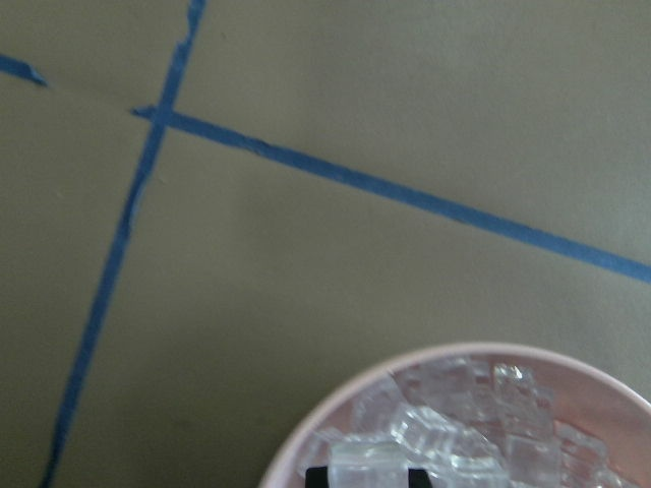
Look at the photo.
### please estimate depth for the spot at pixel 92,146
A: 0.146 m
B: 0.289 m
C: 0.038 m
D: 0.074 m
B

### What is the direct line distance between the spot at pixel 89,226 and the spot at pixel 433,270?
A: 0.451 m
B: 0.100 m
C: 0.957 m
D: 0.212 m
D

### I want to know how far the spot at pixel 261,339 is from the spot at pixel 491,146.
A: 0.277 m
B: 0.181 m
B

